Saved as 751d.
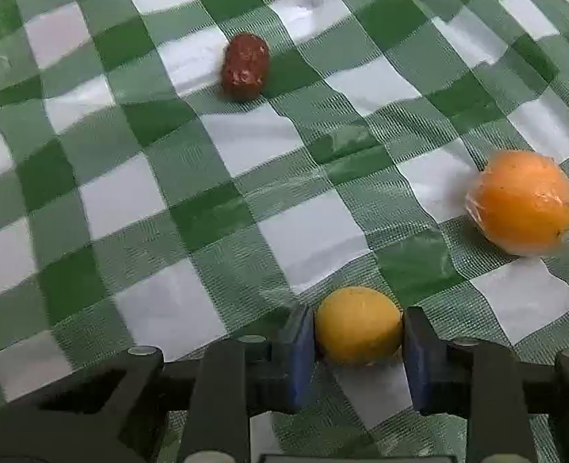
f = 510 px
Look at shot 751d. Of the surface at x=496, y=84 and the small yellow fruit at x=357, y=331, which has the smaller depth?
the small yellow fruit at x=357, y=331
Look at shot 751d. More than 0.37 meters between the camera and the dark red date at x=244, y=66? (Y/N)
N
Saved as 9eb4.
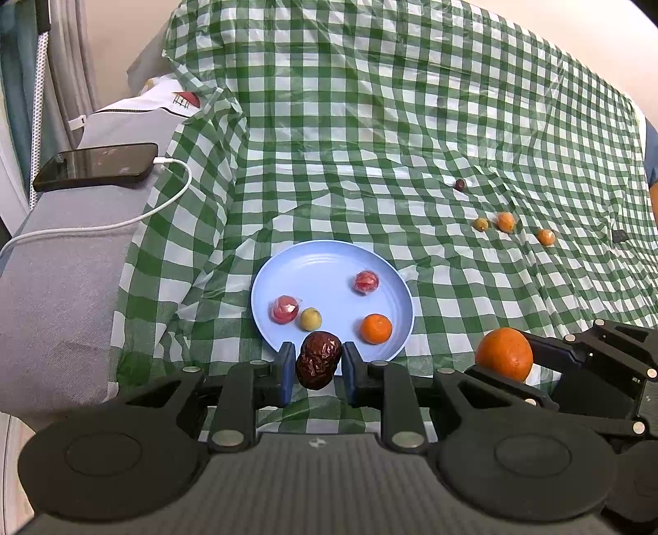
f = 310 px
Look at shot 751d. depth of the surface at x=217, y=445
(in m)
~0.068 meters
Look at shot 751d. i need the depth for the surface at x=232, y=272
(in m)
~0.182 meters
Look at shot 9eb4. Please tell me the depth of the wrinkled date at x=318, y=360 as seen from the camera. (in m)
~0.134 meters
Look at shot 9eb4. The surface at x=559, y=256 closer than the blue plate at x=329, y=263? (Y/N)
N
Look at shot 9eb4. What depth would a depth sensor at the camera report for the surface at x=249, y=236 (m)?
~0.442 meters
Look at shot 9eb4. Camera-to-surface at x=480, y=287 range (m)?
~0.427 meters
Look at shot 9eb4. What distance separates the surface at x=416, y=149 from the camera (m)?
~0.646 meters
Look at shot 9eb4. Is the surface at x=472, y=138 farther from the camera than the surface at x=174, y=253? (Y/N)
Y
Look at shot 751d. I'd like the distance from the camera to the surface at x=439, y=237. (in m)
~0.183 meters
